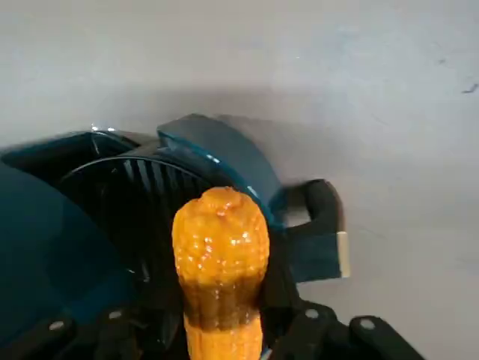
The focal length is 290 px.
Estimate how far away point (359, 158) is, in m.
0.287
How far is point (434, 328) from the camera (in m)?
0.331
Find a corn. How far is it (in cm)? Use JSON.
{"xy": [221, 262], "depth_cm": 11.3}
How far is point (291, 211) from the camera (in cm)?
31.5
